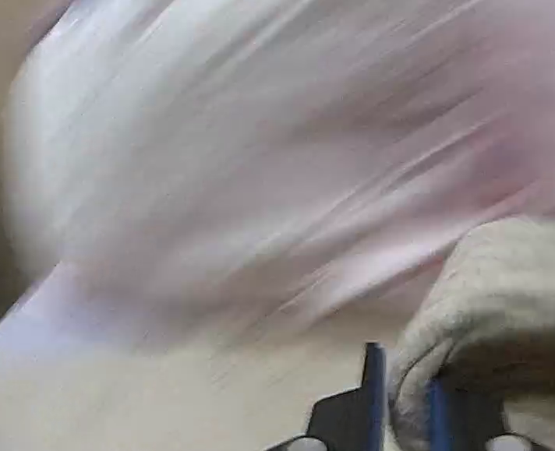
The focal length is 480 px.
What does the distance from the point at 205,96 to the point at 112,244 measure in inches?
7.44

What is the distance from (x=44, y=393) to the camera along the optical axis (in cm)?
40.8

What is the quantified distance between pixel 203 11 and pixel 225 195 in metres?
0.134

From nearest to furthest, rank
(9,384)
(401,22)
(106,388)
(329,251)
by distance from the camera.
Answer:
(401,22), (329,251), (106,388), (9,384)

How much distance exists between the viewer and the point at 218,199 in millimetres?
353

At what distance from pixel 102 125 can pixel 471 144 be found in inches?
11.85

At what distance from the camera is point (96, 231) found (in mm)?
450

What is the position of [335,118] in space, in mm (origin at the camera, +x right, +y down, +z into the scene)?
(35, -68, 299)

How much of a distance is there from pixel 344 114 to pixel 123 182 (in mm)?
203

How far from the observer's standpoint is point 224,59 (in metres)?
0.314

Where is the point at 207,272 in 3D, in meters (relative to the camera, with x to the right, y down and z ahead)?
(-0.058, 0.038, 0.392)

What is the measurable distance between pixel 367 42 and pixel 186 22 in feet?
0.444

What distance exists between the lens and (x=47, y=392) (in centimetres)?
40.9

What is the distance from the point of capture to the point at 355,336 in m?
0.311

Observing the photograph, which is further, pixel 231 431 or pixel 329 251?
pixel 329 251

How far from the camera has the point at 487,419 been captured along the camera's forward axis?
0.273ft

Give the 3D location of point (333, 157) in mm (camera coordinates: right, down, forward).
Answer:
(36, -44, 309)

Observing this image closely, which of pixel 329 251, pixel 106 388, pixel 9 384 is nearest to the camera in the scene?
pixel 329 251

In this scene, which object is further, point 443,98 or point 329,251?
point 329,251

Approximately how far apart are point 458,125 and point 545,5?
0.308ft

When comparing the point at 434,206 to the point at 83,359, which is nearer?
the point at 434,206

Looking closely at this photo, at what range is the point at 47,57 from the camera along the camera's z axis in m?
0.476

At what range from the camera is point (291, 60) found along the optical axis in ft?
0.968
